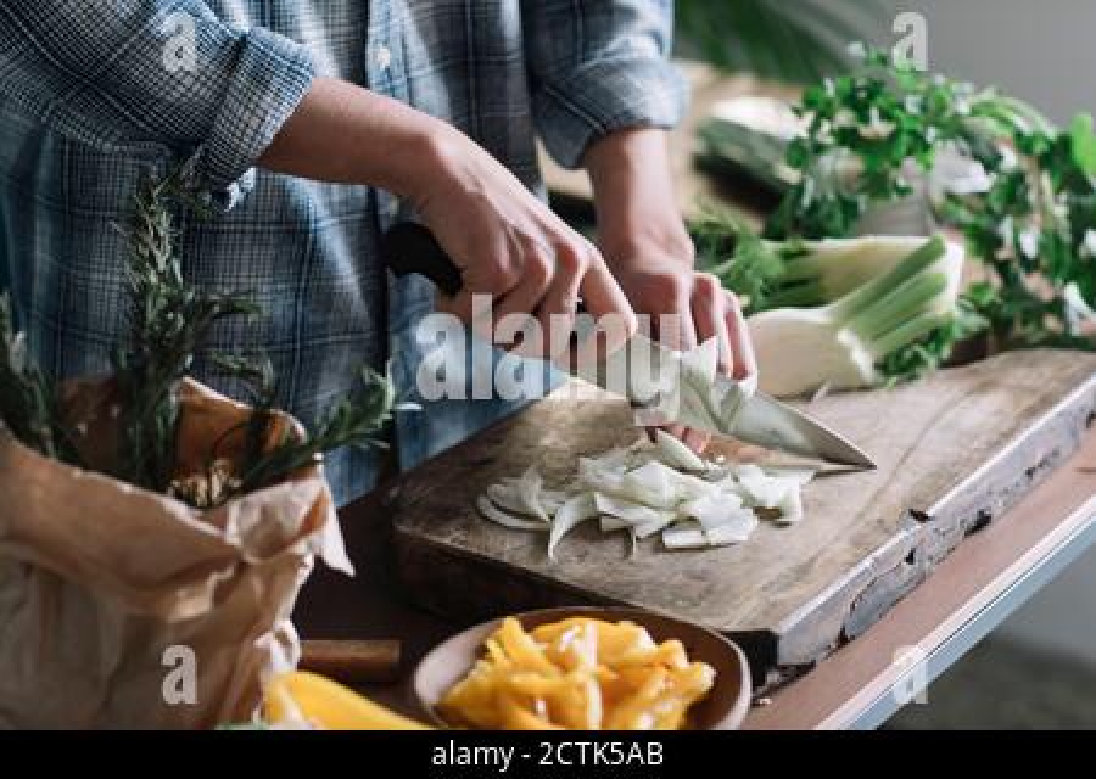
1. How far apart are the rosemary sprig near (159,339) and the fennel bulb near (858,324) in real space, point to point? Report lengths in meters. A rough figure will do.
0.7 meters.
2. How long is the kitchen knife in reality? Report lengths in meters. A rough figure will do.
0.3 meters.
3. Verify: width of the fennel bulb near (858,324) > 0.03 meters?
Yes.
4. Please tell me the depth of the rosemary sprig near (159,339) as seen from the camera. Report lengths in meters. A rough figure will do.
1.5 meters.
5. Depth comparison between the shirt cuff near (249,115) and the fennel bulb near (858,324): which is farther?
The fennel bulb.
